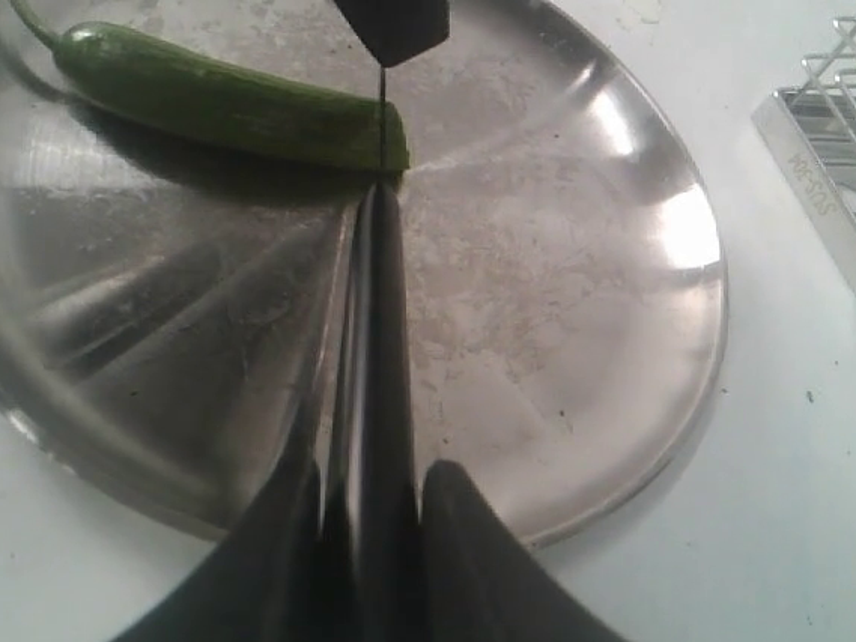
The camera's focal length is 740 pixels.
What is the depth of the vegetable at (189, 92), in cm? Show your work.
True size ≈ 11.3 cm
Opposite edges: (52, 52), (407, 156)
Apparent size = √((407 − 52)² + (156 − 52)²) = 370 px
Depth = focal length × true size ÷ apparent size = 740 × 11.3 ÷ 370 = 22.6 cm
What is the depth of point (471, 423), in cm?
21.4
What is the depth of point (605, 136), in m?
0.29
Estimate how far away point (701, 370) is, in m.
0.24
